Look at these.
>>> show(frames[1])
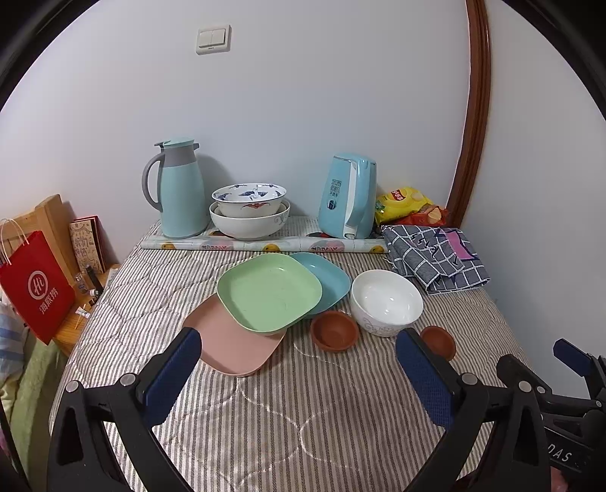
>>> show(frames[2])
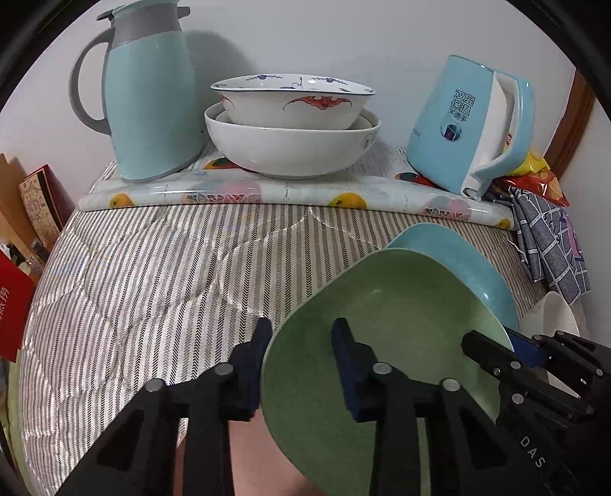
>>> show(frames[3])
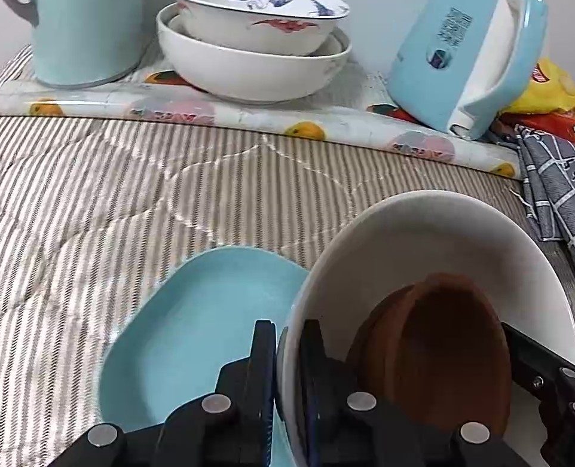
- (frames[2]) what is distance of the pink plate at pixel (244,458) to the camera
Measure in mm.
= 101
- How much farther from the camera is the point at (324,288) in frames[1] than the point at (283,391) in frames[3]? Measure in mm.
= 337
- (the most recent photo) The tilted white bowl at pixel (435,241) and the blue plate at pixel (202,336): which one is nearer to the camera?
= tilted white bowl
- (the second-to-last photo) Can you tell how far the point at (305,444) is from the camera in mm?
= 82
